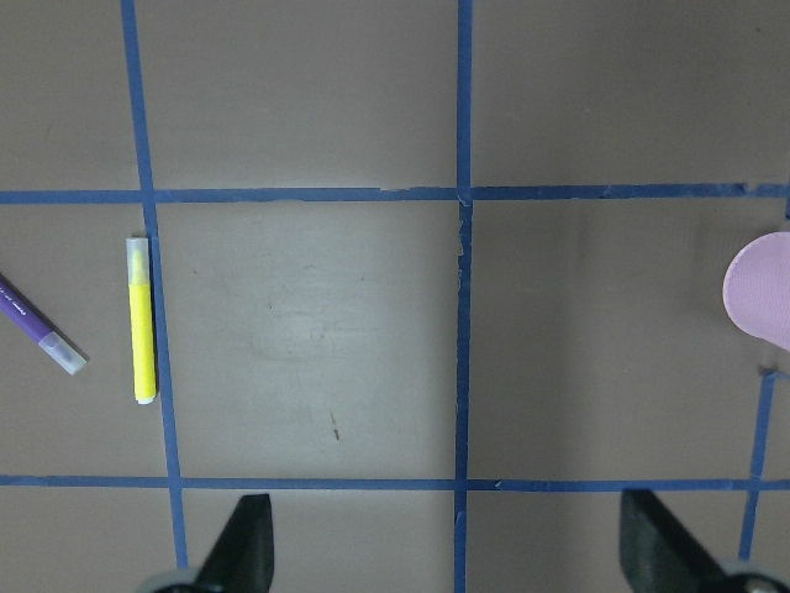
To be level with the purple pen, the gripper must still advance 291 millimeters.
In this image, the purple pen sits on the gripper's left.
